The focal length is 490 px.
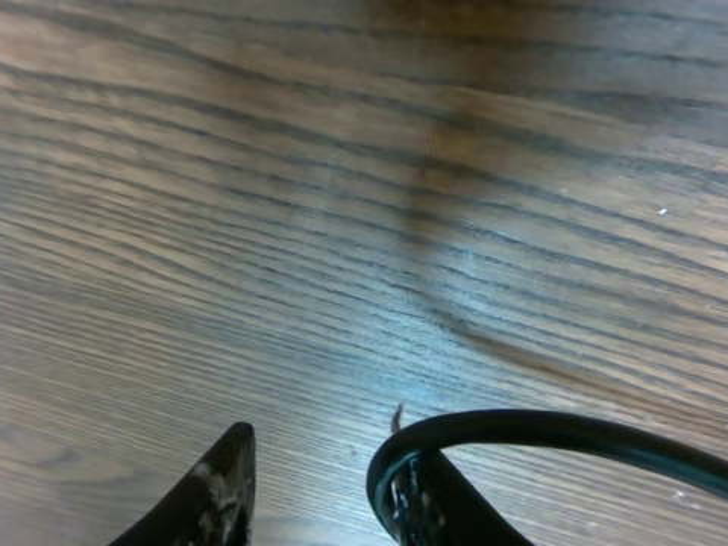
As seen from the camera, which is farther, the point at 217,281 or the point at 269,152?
the point at 217,281

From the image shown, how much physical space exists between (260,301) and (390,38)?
7.2 cm

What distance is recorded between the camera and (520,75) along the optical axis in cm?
9.0

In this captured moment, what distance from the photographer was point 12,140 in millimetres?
113

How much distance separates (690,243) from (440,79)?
61mm

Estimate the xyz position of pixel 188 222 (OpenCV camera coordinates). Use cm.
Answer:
(-4.3, -1.3, 11.9)

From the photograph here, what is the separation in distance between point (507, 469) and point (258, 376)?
80 mm

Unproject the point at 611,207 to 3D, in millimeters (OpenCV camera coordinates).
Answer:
(49, -13, 101)

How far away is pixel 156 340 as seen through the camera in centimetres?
14.5

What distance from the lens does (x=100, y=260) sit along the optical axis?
13.1cm

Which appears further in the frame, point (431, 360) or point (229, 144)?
point (431, 360)

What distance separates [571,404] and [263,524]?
134 mm

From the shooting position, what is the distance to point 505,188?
4.03 inches

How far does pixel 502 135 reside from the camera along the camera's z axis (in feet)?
0.316

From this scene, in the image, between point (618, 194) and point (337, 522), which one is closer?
point (618, 194)

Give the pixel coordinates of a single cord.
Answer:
[571,437]

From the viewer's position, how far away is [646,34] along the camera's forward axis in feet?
0.275

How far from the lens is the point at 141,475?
19.3cm
